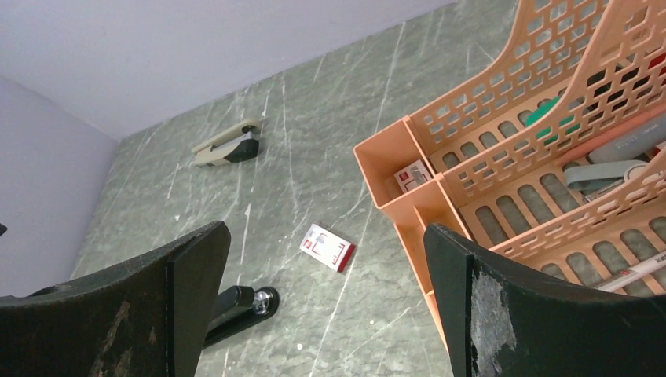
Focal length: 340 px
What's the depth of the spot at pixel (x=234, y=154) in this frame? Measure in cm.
Its depth is about 58.6 cm.

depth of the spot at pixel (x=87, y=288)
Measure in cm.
Roughly 7.7 cm from the viewpoint.

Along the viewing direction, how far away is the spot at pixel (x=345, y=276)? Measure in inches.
That's 16.4 in.

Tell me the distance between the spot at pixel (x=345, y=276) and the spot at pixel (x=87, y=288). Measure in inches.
14.0 in

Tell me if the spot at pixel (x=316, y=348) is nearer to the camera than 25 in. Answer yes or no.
yes

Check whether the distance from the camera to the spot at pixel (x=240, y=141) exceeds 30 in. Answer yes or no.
no

